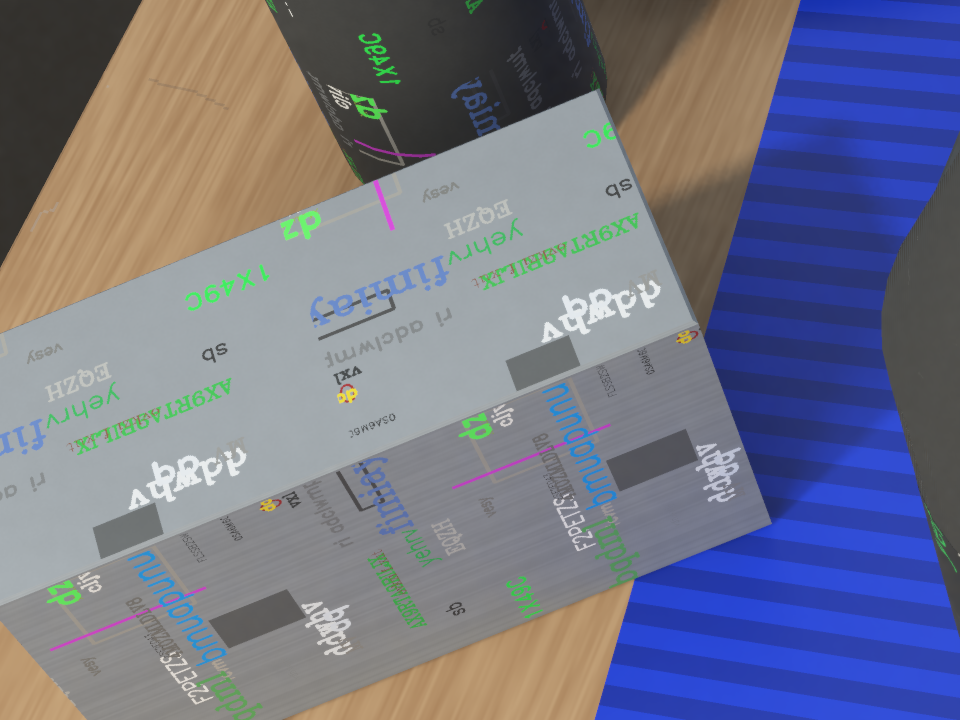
### How far back from the lens is the surface at (441, 532)?
That's 25.7 inches.

### How far back from the lens is the surface at (298, 402)?
That's 24.8 inches.

### How far back from the lens is the surface at (748, 479)?
That's 26.5 inches.

